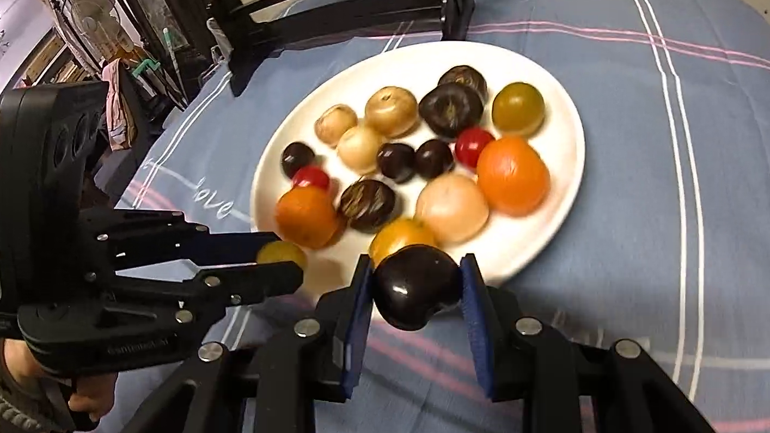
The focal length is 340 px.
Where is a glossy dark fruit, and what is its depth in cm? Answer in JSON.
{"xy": [419, 281], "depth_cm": 11.0}
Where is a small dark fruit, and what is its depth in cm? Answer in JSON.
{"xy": [395, 159], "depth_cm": 23.2}
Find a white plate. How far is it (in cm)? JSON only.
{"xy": [506, 245], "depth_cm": 19.0}
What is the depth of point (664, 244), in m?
0.16
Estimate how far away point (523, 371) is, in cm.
6.6
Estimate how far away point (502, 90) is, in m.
0.23
